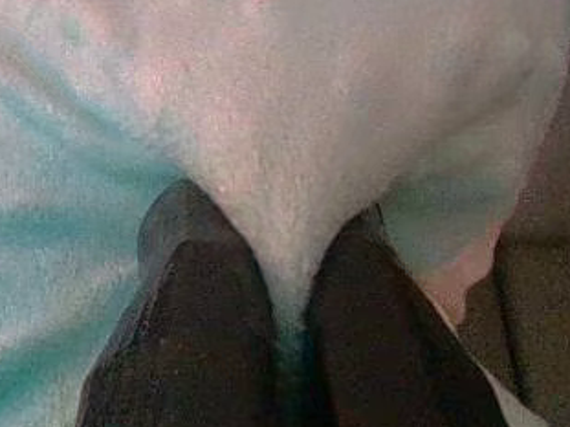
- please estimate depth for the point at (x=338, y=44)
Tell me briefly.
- 99 mm from the camera.
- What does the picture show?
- Two dark gripper fingers reach in from the bottom and pinch a fold of fuzzy pale pink and teal cloth, with a brownish surface visible at the right.
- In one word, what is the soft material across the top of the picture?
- Fabric
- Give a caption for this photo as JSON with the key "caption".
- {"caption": "Two dark gripper fingers pinching a soft, pale pink and teal fabric"}
